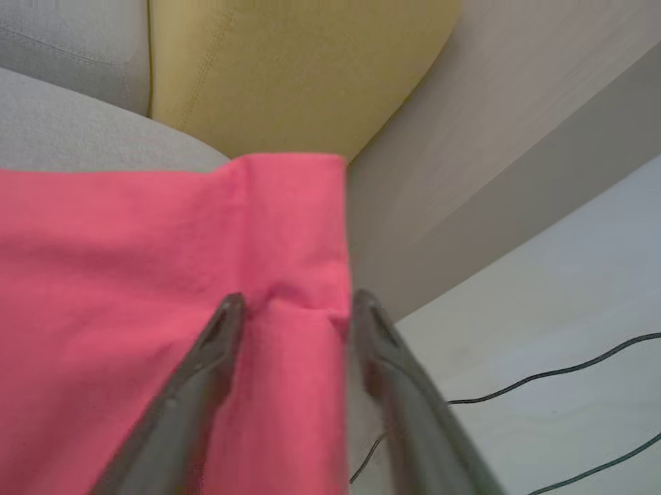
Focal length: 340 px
- I want the one farther from the camera, the spot at (x=195, y=21) or the spot at (x=507, y=137).
= spot at (x=507, y=137)
- I want to know how far the spot at (x=285, y=93) is from the camera. (Unit: meters) Just the number.
= 0.452
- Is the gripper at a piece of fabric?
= Yes, its fingers are at the edge of a pinkish-red cloth.
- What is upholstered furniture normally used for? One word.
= Sitting
- Tell me the distance from the camera to the spot at (x=460, y=152). (Unit: meters) Just the number.
= 0.489
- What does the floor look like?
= The floor is pale and smooth, with a slight shine.
- Looking at this photo, what's the depth of the spot at (x=195, y=126) (meters)? Just the number.
= 0.451
